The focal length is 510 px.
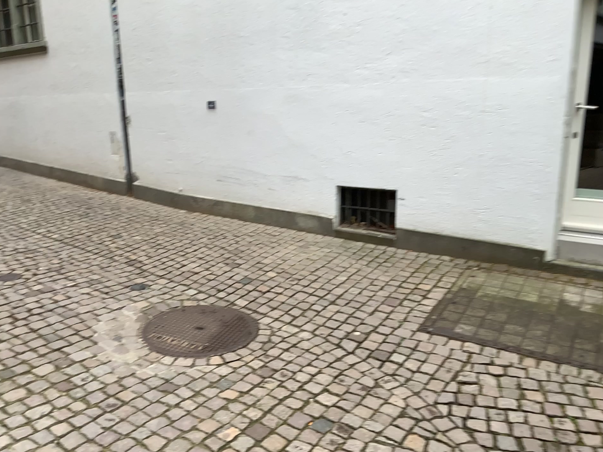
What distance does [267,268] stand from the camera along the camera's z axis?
4255mm

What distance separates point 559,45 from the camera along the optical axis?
11.9ft

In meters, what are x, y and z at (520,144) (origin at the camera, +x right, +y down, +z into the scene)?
(1.66, -0.62, 3.87)

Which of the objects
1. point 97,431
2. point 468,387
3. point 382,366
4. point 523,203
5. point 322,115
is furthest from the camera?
point 322,115

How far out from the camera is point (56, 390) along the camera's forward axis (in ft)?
8.11

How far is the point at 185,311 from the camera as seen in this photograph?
3.50m

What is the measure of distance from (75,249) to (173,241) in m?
0.86

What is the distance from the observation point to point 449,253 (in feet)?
14.2

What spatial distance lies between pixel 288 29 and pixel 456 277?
272 cm

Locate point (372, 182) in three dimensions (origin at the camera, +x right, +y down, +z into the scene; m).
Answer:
(0.64, -0.39, 4.59)

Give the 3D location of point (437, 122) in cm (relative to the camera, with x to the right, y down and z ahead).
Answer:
(111, -85, 418)

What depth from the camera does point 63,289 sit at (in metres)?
3.69

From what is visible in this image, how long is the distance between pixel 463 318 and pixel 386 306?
512 mm

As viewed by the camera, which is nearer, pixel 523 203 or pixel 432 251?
pixel 523 203

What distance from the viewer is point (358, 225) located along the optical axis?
16.2ft

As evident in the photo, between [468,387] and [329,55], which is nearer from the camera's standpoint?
[468,387]

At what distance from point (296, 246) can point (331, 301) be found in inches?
44.9

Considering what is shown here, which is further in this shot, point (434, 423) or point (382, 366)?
point (382, 366)

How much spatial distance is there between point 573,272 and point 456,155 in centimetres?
126

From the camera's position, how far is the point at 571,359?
9.25 ft

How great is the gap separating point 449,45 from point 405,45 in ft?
1.17

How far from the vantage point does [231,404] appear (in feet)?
7.99

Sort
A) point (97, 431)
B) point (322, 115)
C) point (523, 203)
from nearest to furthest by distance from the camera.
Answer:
1. point (97, 431)
2. point (523, 203)
3. point (322, 115)
